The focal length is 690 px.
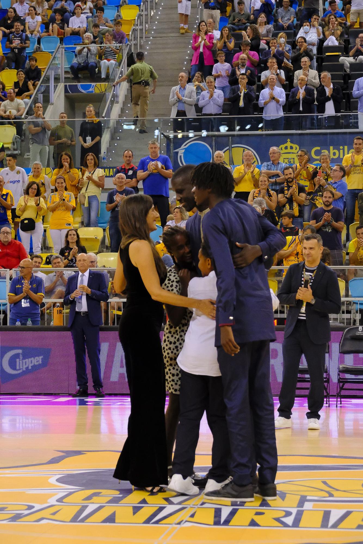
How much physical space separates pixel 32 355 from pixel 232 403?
678 centimetres

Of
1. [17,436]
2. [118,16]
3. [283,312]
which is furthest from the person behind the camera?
[118,16]

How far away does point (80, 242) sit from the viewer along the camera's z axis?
12500 millimetres

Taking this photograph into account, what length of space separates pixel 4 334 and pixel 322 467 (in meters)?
6.51

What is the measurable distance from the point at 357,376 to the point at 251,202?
3.29 m

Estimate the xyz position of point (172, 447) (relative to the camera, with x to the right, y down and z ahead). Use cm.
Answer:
(-6, 114, 448)

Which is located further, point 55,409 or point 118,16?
point 118,16

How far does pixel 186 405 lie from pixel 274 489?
69 cm

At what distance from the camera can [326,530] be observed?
3.37m

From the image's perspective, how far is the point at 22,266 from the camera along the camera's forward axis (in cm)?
1013

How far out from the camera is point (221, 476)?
4.05 meters

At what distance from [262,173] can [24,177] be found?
16.0ft

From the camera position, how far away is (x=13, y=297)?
10227 mm

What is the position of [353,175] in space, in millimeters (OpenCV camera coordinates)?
(3086, -1739, 12320)

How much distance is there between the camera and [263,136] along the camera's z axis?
13109 millimetres

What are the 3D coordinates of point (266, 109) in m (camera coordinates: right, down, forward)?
(1.77, -3.39, 14.32)

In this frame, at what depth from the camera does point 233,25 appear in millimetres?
17656

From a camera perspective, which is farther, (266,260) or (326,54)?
(326,54)

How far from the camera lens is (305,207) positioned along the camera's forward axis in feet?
39.6

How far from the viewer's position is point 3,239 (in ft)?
36.8

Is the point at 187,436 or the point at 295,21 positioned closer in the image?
the point at 187,436

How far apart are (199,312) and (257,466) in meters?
1.63

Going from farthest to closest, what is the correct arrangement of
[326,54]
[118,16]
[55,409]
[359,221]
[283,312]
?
[118,16] > [326,54] > [359,221] > [283,312] > [55,409]
